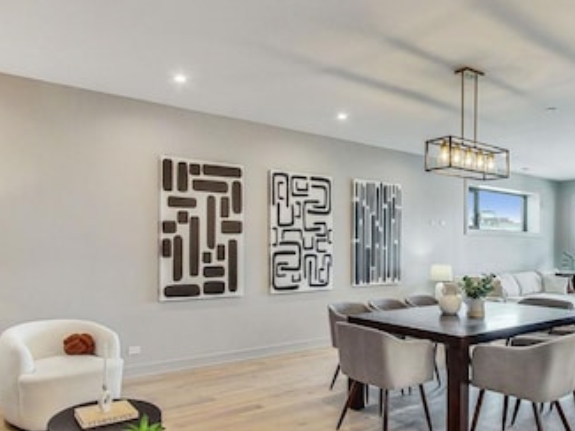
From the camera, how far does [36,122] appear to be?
170 inches

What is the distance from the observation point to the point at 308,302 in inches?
246

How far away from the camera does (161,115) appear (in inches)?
201

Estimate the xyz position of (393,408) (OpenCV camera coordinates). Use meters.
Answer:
(0.87, 1.61, 3.98)

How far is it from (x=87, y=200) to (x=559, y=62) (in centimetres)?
418

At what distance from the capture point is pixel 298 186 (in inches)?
244

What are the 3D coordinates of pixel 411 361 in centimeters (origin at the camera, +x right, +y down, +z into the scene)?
(84, 101, 335)

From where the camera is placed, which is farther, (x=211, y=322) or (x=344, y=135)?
(x=344, y=135)

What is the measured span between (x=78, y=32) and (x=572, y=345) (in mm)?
3864

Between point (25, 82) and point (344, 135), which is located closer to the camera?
point (25, 82)

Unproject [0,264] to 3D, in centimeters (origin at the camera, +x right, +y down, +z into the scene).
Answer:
(-246, 42, 402)

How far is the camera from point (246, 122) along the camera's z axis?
5.81 metres

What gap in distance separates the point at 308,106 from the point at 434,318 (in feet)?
8.41

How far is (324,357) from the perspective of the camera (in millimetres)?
5798

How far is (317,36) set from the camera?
3689 mm

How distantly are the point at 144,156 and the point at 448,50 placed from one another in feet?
9.45

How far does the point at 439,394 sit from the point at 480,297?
102 centimetres

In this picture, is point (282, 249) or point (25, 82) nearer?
point (25, 82)

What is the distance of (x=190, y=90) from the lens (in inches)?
187

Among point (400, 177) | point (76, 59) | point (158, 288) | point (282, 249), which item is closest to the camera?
point (76, 59)

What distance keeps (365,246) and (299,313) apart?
1.43 meters

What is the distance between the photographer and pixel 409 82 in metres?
4.66

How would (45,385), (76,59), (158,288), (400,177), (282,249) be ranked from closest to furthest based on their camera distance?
(45,385) → (76,59) → (158,288) → (282,249) → (400,177)
